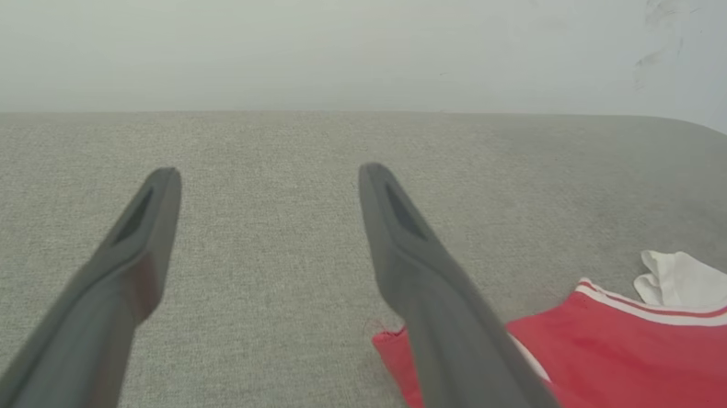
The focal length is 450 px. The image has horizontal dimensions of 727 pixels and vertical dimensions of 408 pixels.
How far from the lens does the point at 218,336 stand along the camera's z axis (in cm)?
24.7

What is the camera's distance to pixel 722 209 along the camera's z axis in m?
0.459

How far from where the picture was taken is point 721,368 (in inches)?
11.59

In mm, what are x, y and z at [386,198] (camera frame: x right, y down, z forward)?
(5, -1, 96)

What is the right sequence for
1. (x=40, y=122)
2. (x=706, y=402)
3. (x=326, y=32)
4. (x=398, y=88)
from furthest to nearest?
1. (x=398, y=88)
2. (x=326, y=32)
3. (x=40, y=122)
4. (x=706, y=402)

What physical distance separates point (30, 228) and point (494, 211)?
1.117 feet

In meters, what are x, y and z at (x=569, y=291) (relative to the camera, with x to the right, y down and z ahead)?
(0.132, 0.056, 0.327)

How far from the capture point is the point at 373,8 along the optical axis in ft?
1.994

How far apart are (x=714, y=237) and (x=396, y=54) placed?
0.424m

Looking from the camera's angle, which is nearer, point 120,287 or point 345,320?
point 120,287

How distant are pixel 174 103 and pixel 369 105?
0.977ft

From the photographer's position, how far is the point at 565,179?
44.4cm

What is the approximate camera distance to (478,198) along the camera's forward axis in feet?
1.280

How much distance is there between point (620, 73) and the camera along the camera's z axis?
2.656 feet

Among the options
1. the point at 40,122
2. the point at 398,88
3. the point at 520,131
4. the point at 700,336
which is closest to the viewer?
the point at 700,336

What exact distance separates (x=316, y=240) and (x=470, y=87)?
517 millimetres

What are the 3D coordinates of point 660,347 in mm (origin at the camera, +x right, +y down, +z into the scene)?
(170, 82, 296)

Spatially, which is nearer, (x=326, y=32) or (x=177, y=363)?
(x=177, y=363)

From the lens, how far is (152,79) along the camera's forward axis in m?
0.577

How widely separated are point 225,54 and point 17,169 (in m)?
0.336

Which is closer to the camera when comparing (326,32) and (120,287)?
(120,287)

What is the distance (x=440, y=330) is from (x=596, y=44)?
82.2 cm

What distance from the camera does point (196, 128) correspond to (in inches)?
16.33
